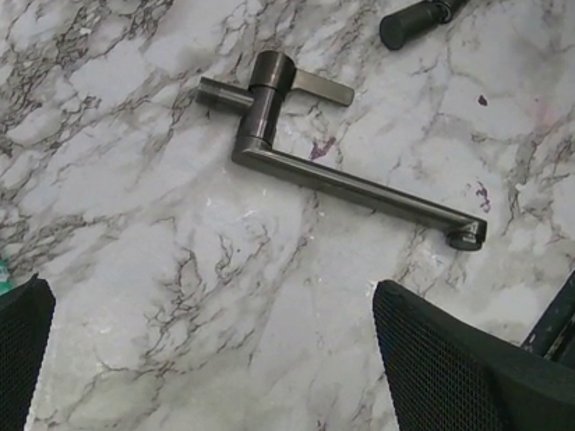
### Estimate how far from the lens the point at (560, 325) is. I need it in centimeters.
43.3 cm, roughly.

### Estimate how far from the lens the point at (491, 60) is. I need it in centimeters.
47.6 cm, roughly.

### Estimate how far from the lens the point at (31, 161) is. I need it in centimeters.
36.8 cm, roughly.

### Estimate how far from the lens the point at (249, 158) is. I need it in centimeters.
38.4 cm, roughly.

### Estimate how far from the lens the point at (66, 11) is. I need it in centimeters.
40.1 cm, roughly.

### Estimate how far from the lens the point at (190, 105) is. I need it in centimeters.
40.5 cm, roughly.

